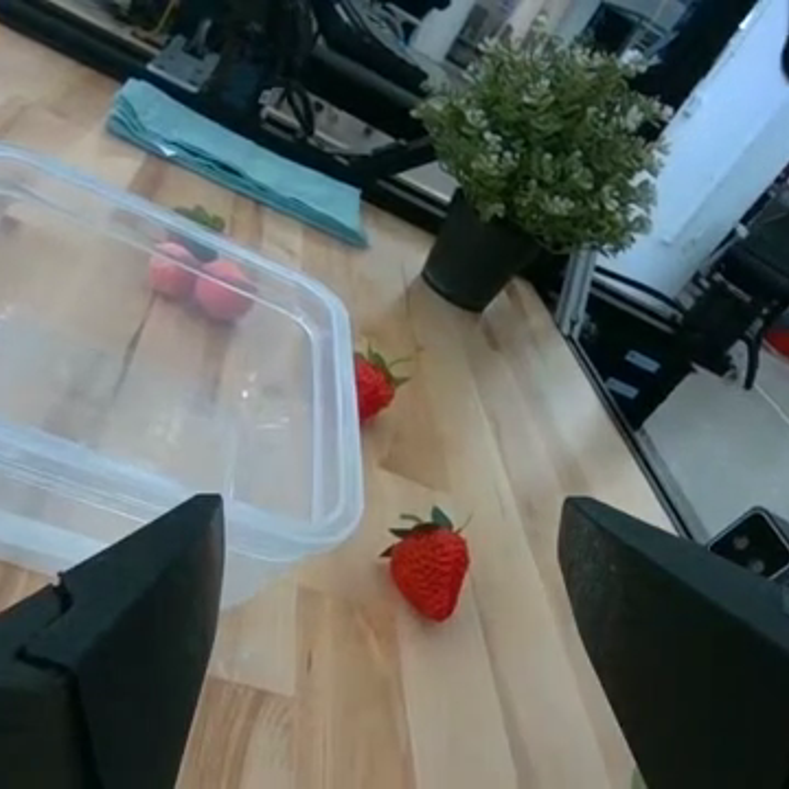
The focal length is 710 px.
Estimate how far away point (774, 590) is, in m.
0.074
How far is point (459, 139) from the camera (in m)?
0.503
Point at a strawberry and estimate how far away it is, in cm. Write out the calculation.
Location: (428, 555)
Edge pixels: (405, 529), (457, 599)
Span in pixels = sqrt((457 - 405)**2 + (599 - 529)**2) = 87 px
Actual span ~ 3.6 cm
Distance from the camera = focal length * actual span / span in pixels = 710 * 3.6 / 87 = 29.4 cm
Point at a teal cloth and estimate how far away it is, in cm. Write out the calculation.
Location: (152, 119)
Edge pixels: (114, 101), (361, 224)
Span in pixels = sqrt((361 - 114)**2 + (224 - 101)**2) = 276 px
Actual span ~ 22.4 cm
Distance from the camera = focal length * actual span / span in pixels = 710 * 22.4 / 276 = 57.6 cm
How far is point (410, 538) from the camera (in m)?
0.300
